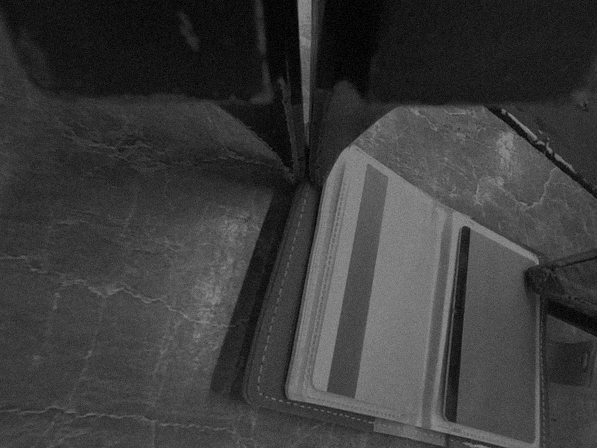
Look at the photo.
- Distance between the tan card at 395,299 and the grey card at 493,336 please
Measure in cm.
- Approximately 5.9 centimetres.
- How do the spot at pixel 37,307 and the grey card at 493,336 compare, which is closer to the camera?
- The spot at pixel 37,307.
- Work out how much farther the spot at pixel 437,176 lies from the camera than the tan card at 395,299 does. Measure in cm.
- Approximately 4.7 centimetres.
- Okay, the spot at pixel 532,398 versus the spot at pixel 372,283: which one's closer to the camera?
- The spot at pixel 372,283.
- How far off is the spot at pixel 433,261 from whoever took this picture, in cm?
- Approximately 17.1 centimetres.
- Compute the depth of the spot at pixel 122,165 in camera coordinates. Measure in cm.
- Approximately 12.1 centimetres.
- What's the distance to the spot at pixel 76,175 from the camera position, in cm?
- Approximately 11.3 centimetres.
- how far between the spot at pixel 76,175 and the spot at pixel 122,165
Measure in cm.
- Approximately 1.3 centimetres.
